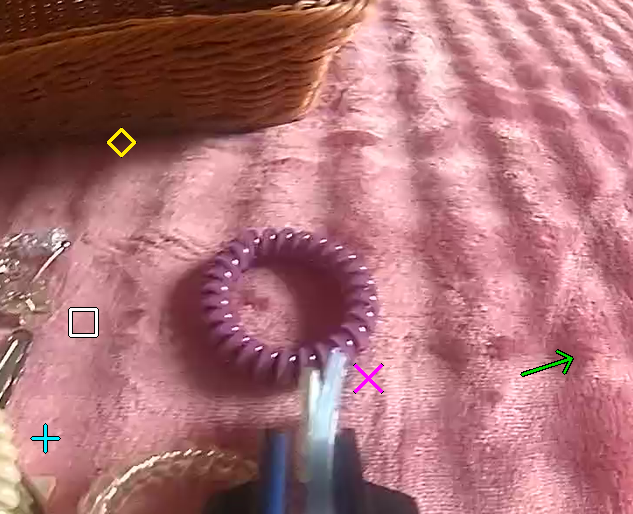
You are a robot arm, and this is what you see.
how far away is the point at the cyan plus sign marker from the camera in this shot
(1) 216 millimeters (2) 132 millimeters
2
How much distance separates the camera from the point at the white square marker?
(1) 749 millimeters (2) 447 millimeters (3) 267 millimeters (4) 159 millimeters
4
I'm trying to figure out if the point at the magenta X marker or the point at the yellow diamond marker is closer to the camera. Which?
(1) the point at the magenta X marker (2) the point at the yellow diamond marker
1
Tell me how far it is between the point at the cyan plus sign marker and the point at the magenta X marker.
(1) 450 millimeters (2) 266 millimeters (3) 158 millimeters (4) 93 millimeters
4
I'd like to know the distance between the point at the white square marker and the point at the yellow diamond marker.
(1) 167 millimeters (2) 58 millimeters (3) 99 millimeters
3
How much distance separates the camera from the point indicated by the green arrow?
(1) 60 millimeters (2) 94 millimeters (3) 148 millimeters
3
